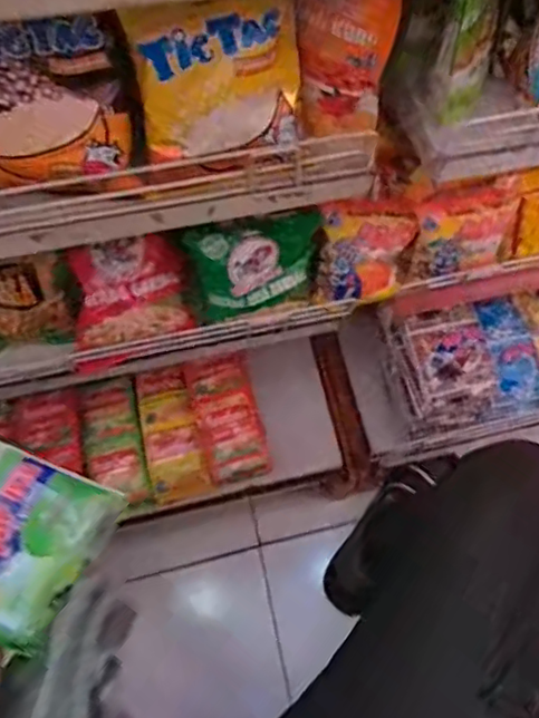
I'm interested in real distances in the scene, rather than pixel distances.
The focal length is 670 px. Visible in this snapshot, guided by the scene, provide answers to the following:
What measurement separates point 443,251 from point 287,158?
24.9 centimetres

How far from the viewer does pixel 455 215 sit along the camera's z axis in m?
0.615

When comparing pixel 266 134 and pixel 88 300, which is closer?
pixel 266 134

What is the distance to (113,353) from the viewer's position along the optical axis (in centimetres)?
68.1

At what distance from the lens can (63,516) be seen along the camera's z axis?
0.430m

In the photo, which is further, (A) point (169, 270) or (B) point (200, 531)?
(B) point (200, 531)

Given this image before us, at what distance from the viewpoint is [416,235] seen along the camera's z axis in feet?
2.159

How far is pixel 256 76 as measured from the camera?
16.49 inches

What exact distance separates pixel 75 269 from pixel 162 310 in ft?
0.299

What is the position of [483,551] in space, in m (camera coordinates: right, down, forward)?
(0.156, 0.137, 0.500)

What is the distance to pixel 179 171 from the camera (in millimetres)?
454

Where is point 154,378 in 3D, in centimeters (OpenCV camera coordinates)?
(-15.0, 2.2, 91.1)

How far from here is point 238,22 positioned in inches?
15.47

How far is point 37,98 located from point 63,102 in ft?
0.051

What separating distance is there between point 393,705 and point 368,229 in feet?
1.283

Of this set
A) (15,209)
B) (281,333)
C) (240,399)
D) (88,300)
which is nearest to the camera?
(15,209)

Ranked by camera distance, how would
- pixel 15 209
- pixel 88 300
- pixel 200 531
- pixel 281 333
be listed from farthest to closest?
pixel 200 531 → pixel 281 333 → pixel 88 300 → pixel 15 209

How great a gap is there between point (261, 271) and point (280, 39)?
0.260 meters

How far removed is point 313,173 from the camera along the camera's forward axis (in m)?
0.483

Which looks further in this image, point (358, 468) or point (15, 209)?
point (358, 468)

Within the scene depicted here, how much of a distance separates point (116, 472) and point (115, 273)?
309 mm

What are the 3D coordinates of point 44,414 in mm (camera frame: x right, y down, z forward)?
(-278, 64, 869)

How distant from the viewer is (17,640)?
413mm
